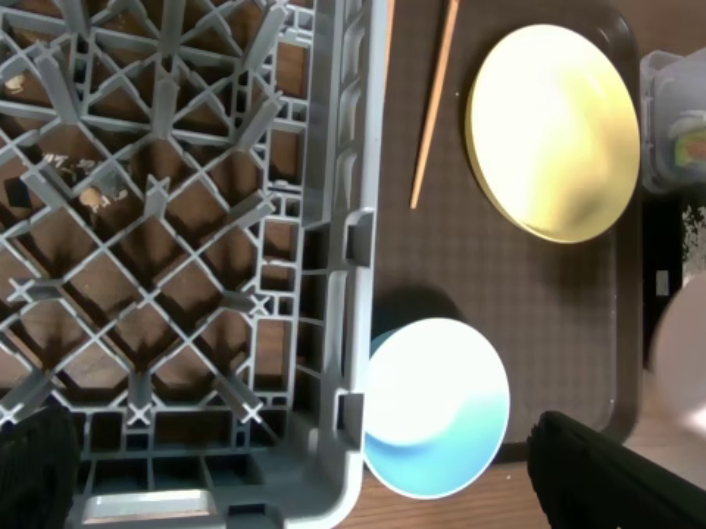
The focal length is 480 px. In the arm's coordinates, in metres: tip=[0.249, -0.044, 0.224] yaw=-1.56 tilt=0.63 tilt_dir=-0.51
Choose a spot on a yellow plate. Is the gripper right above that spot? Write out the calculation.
Yellow plate: at (552, 125)
Spot straight below the gripper: (184, 342)
Error right in the picture ≈ 0.308 m
Error up in the picture ≈ 0.184 m
Picture right, in the arm's axes = (cos(yaw), sin(yaw)) = (cos(-1.56), sin(-1.56)) = (0.011, -1.000)
Picture up, in the arm's axes = (-sin(yaw), cos(yaw)) = (1.000, 0.011)
Move = error right · picture right + error up · picture up = 0.308 · (0.011, -1.000) + 0.184 · (1.000, 0.011) = (0.187, -0.306) m
Target = tip + move = (0.249, -0.044) + (0.187, -0.306) = (0.436, -0.350) m
Length of the move = √(0.187² + (-0.306)²) = 0.359 m
Lined up (within 0.02 m)? 0.359 ≥ 0.02, so no
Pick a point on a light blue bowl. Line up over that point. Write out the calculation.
Light blue bowl: at (430, 468)
Spot straight below the gripper: (184, 342)
Error right in the picture ≈ 0.169 m
Error up in the picture ≈ -0.090 m
Picture right, in the arm's axes = (cos(yaw), sin(yaw)) = (cos(-1.56), sin(-1.56)) = (0.011, -1.000)
Picture up, in the arm's axes = (-sin(yaw), cos(yaw)) = (1.000, 0.011)
Move = error right · picture right + error up · picture up = 0.169 · (0.011, -1.000) + (-0.090) · (1.000, 0.011) = (-0.088, -0.170) m
Target = tip + move = (0.249, -0.044) + (-0.088, -0.170) = (0.161, -0.214) m
Length of the move = √((-0.088)² + (-0.170)²) = 0.191 m
Lined up before the move (within 0.02 m)? 0.191 ≥ 0.02, so no
